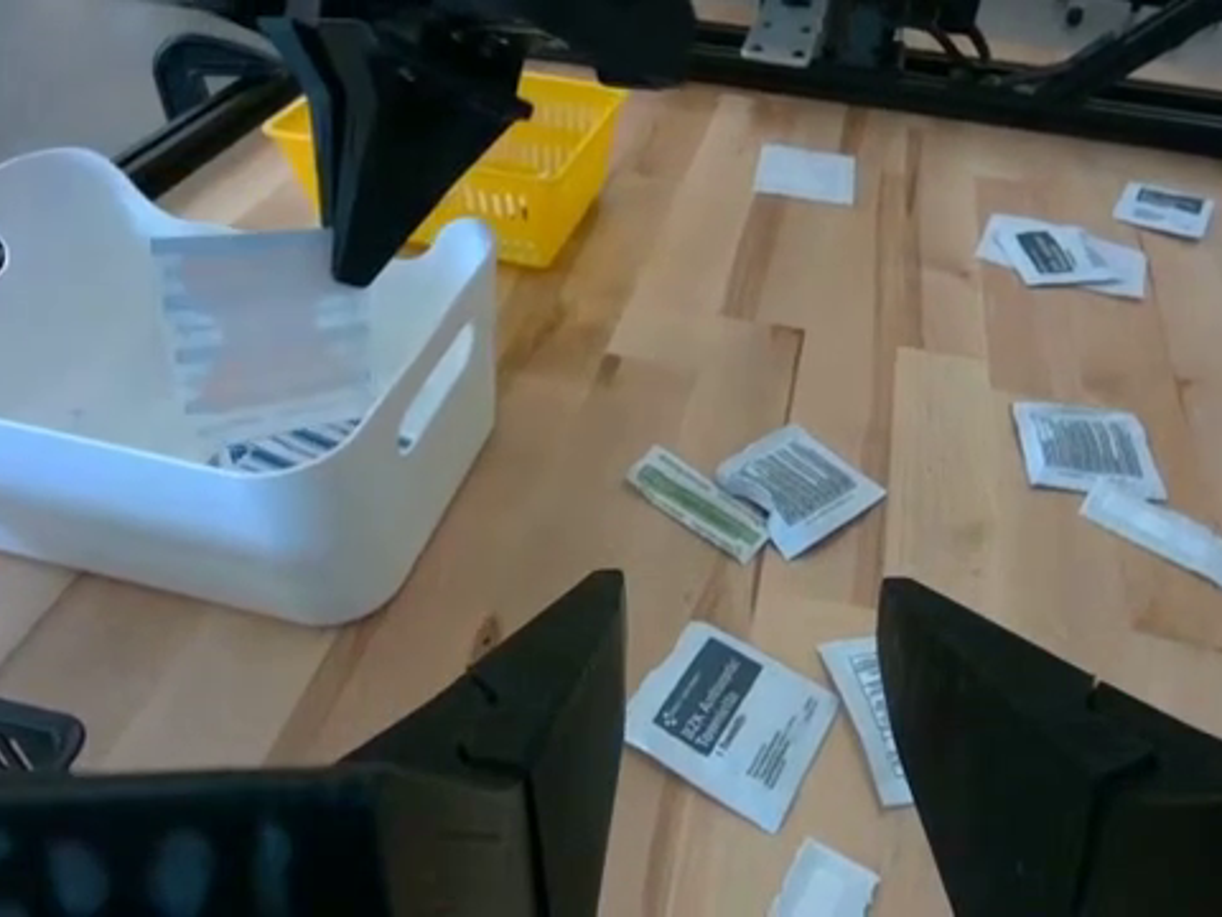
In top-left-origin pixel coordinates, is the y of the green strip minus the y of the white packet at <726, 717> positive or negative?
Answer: negative
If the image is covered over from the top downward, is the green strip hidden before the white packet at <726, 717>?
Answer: yes
